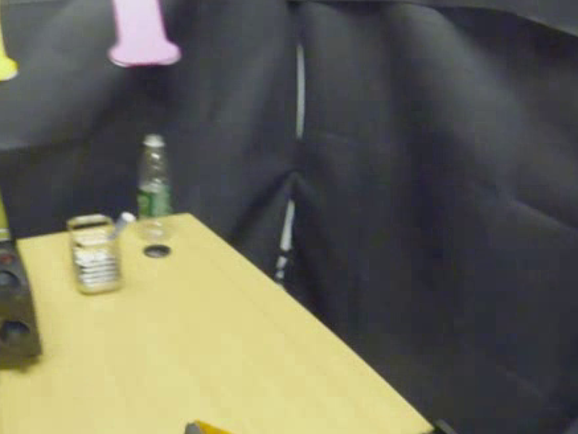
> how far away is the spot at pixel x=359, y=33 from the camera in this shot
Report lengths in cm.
102.0 centimetres
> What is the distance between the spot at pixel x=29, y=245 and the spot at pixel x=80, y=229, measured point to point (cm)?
16.2 centimetres
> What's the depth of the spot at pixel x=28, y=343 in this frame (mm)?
414 millimetres
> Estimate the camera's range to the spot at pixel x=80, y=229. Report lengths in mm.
654 millimetres
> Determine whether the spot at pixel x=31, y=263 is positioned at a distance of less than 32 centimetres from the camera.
no
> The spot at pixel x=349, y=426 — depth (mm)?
441 millimetres
